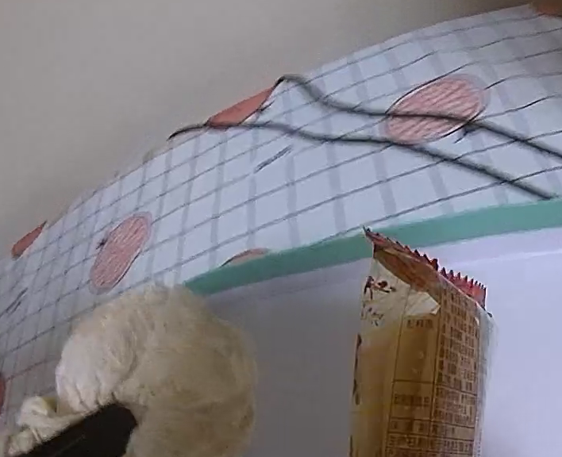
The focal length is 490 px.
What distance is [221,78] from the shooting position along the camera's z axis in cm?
45.8

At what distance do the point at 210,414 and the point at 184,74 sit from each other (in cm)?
38.5

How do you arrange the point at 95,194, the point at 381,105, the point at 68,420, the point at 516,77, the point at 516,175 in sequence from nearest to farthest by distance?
the point at 68,420
the point at 516,175
the point at 516,77
the point at 381,105
the point at 95,194

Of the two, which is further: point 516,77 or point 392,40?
point 392,40

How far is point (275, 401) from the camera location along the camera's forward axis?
0.734ft

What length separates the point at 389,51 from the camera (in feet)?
1.227

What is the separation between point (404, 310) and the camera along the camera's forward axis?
0.335ft

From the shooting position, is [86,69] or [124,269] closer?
[124,269]

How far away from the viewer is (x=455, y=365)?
98 millimetres

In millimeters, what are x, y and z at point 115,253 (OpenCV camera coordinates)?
(-137, 14, 389)

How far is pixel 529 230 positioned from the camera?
19.7 cm

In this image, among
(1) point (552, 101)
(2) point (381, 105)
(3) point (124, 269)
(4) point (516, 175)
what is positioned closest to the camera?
(4) point (516, 175)

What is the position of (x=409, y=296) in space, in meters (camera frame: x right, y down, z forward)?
(0.028, 0.015, 0.104)

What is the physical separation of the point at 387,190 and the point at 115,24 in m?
0.313

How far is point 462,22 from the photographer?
1.184 ft

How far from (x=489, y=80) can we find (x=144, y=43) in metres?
0.306

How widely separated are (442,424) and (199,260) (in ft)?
0.816

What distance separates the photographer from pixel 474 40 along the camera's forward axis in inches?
13.30

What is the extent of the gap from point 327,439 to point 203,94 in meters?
0.366

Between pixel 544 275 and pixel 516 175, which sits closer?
pixel 544 275

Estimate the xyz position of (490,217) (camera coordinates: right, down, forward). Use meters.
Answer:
(0.090, -0.007, 0.199)

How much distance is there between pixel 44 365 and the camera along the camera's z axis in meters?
0.361

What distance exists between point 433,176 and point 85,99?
14.48 inches
